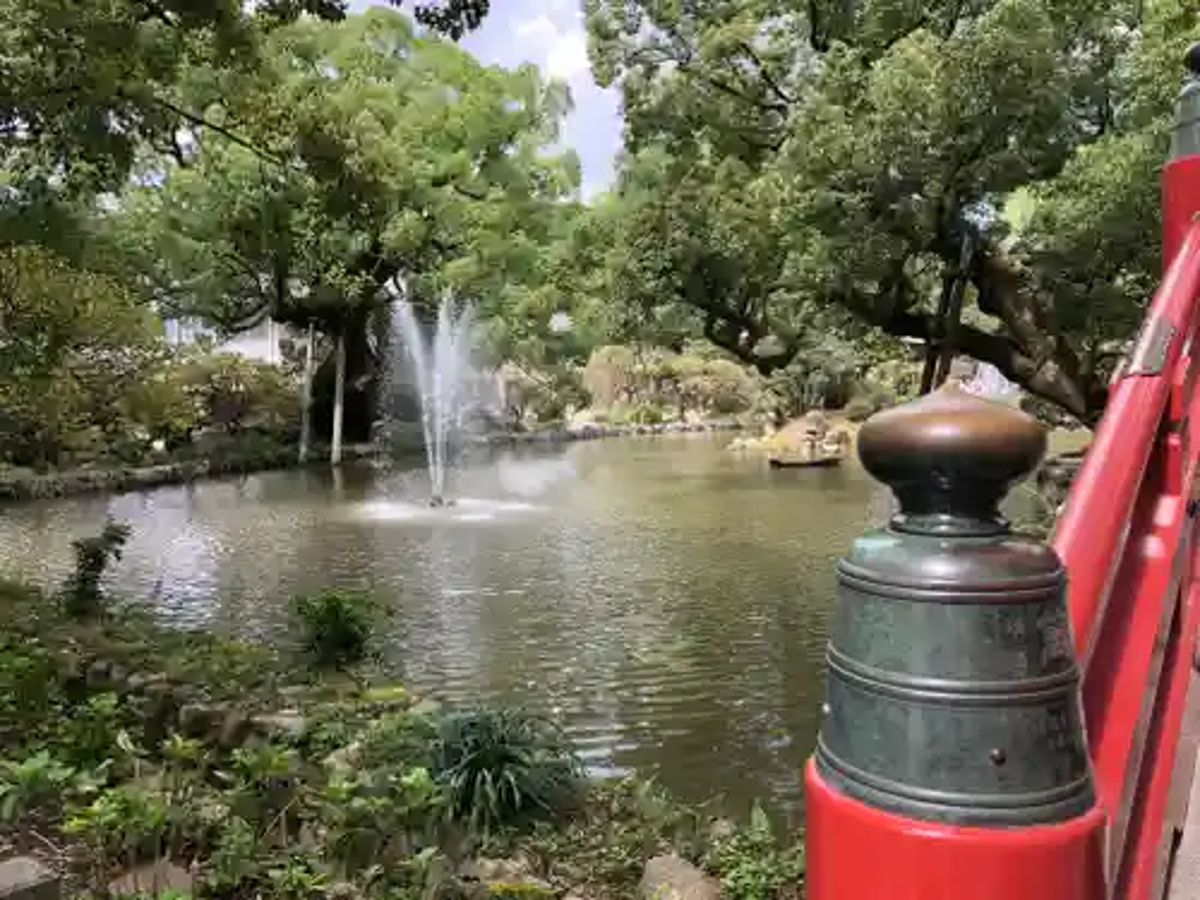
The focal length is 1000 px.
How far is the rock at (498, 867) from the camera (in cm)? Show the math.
Endpoints: (460, 869), (528, 869)
True span: about 20.1 cm
Apparent span = 528 - 460 = 68 px
Depth = focal length * true span / apparent span = 1000 * 20.1 / 68 = 295.6 cm
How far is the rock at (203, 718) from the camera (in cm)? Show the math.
Endpoints: (179, 717), (221, 716)
True span: about 17.2 cm
Apparent span = sqrt((221 - 179)^2 + (717 - 716)^2) = 42 px
Depth = focal length * true span / apparent span = 1000 * 17.2 / 42 = 409.5 cm
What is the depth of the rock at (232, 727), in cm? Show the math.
Endpoints: (232, 710), (232, 748)
True span: about 15.2 cm
Apparent span = 748 - 710 = 38 px
Depth = focal length * true span / apparent span = 1000 * 15.2 / 38 = 400.0 cm
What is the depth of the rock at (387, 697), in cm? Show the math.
Endpoints: (362, 697), (412, 697)
True span: about 23.4 cm
Apparent span = 412 - 362 = 50 px
Depth = focal length * true span / apparent span = 1000 * 23.4 / 50 = 468.0 cm
